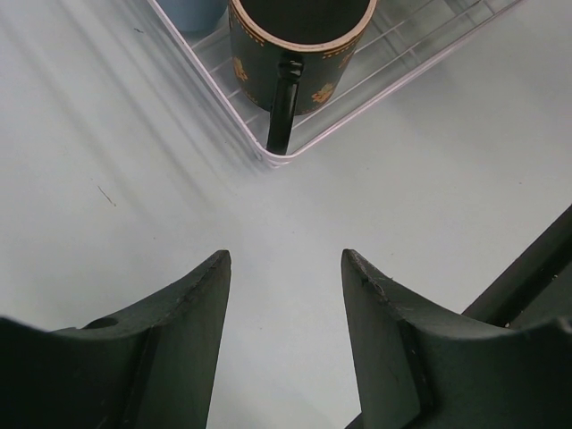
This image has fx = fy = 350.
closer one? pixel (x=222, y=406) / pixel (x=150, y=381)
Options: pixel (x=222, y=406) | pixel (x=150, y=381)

pixel (x=150, y=381)

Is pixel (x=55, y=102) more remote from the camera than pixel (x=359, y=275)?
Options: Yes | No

Yes

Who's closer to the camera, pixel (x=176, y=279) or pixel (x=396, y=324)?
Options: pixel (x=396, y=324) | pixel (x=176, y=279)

pixel (x=396, y=324)

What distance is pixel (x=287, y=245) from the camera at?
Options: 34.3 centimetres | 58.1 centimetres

34.3 centimetres

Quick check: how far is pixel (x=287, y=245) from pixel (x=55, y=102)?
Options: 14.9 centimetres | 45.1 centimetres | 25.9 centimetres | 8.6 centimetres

25.9 centimetres

